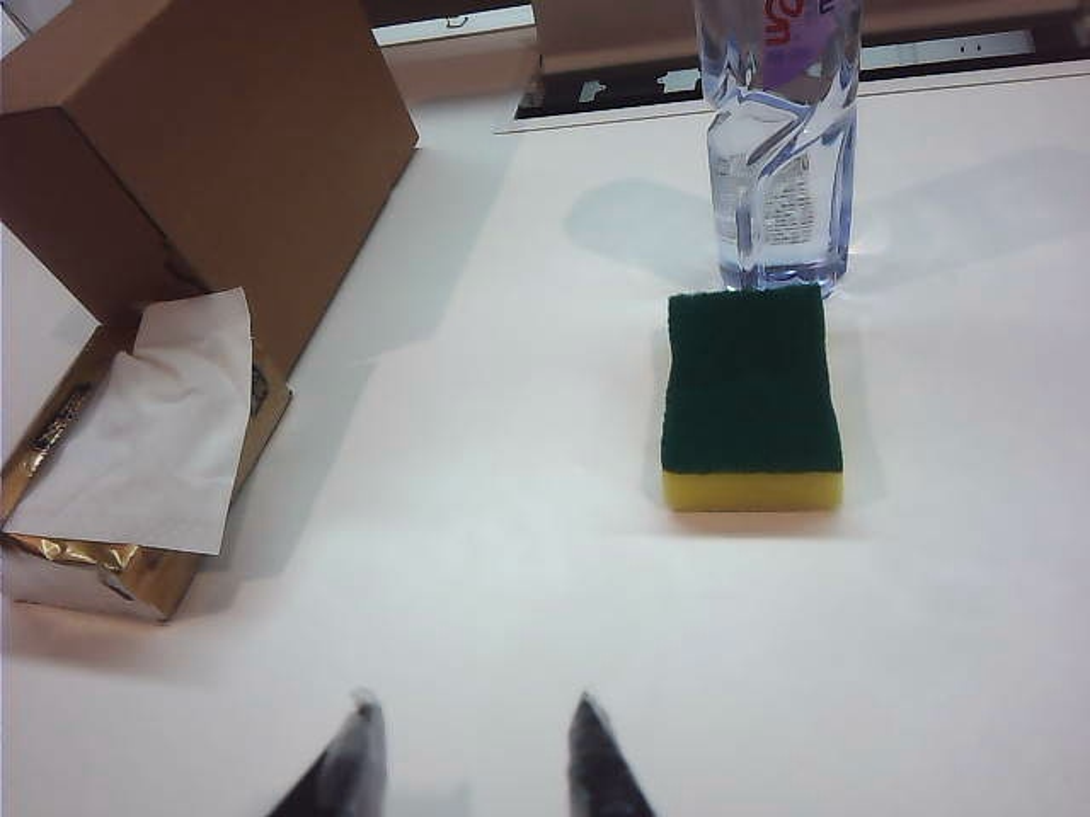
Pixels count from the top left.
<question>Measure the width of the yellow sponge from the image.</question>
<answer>6.7 cm</answer>
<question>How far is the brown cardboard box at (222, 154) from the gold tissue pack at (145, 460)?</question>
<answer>15.6 cm</answer>
